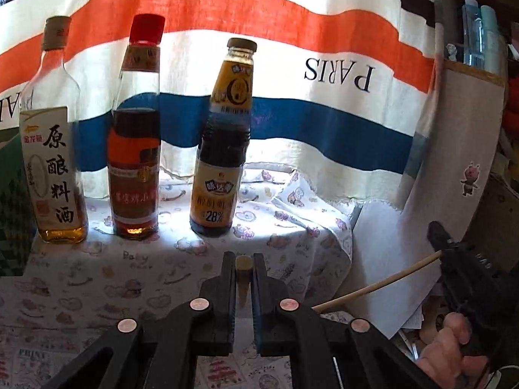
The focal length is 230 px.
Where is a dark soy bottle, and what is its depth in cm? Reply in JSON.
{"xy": [221, 159], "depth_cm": 25.3}
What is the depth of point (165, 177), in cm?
35.0
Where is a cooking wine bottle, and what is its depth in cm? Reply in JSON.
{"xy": [55, 159], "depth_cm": 17.6}
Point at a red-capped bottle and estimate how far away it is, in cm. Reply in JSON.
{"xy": [136, 143], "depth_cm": 21.6}
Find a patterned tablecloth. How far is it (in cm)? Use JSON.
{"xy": [89, 287], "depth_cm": 23.2}
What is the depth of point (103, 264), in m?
0.228
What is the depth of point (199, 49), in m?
0.212
